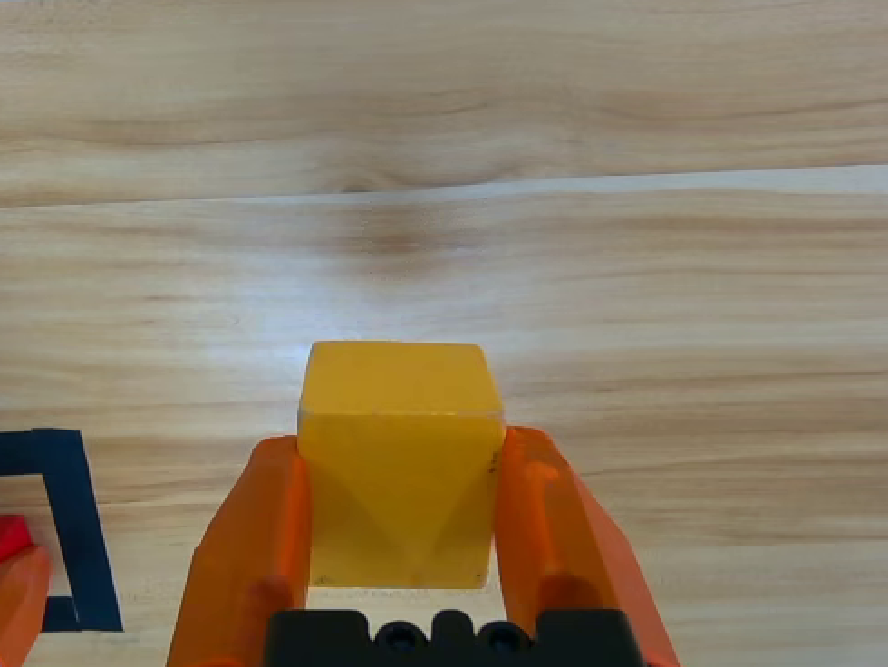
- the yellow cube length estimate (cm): 5.2
